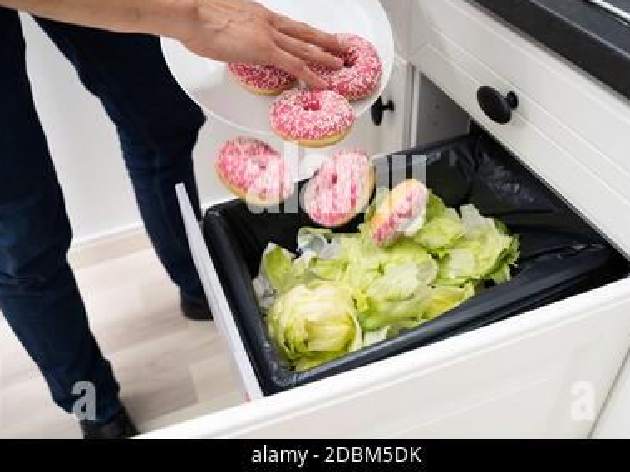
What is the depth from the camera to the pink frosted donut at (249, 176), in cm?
64.5
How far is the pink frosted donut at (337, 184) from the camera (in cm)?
67.1
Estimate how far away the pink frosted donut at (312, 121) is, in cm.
64.4
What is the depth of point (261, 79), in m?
0.695
